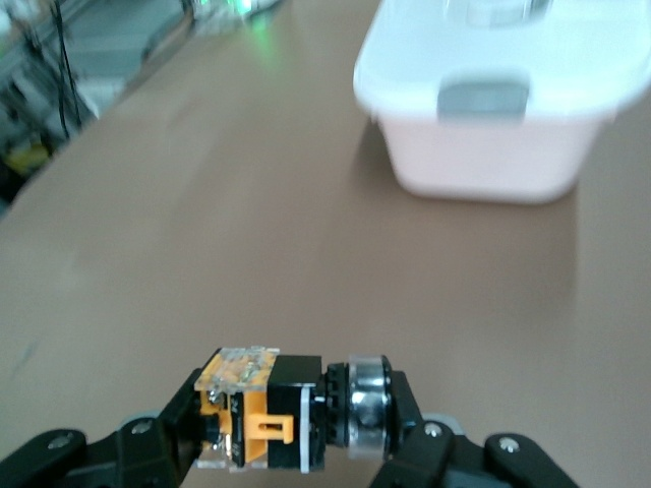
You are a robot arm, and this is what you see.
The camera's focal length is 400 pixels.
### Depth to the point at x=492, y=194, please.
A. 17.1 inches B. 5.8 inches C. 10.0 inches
A

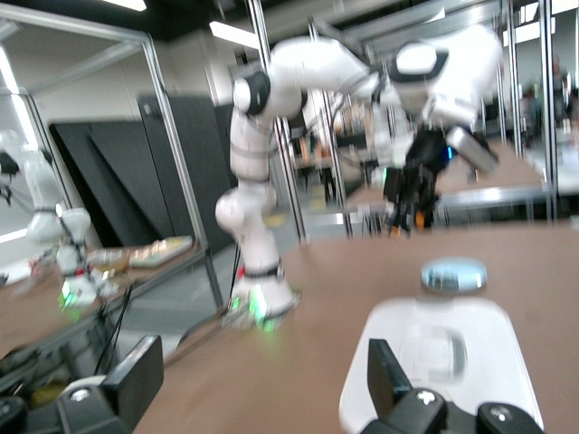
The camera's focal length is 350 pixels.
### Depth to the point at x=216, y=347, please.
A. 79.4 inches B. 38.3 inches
B

